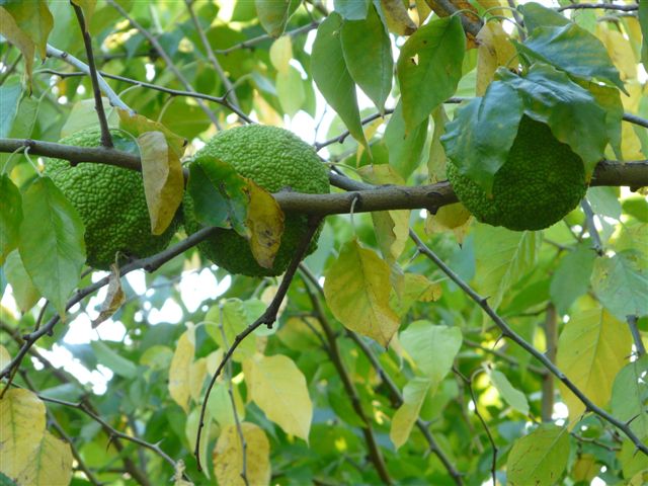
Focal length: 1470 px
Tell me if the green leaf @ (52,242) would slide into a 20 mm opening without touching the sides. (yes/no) No.
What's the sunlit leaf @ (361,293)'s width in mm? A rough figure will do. 49 mm.
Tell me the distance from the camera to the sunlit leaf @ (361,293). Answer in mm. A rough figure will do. 1142 mm.
